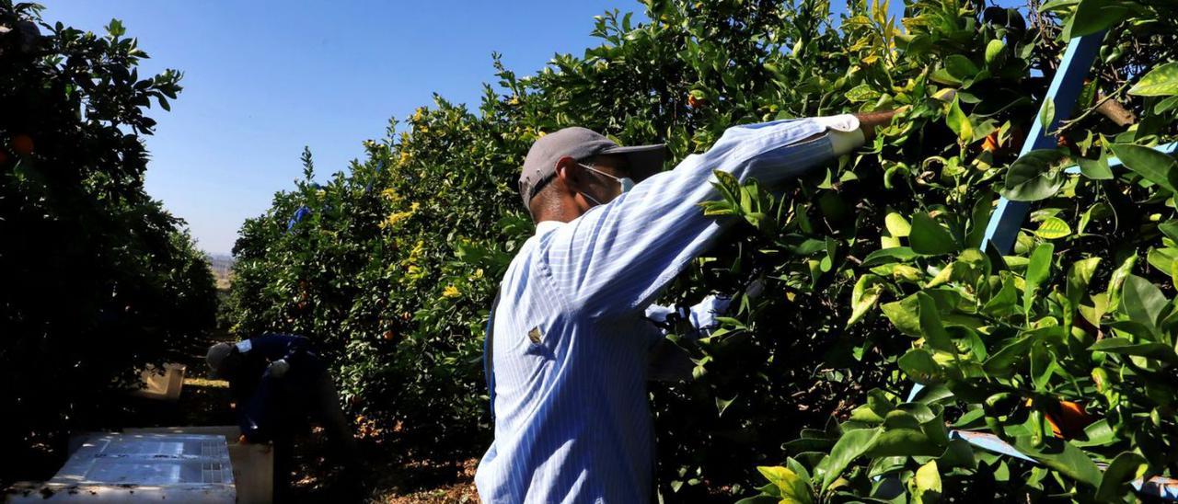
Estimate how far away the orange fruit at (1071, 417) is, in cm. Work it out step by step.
Opposite edges: (1046, 419), (1091, 419)
Actual span ≈ 5.3 cm
Apparent span = 1091 - 1046 = 45 px
Focal length ≈ 740 px
Distance from the camera = focal length × actual span / apparent span = 740 × 5.3 / 45 = 87.2 cm
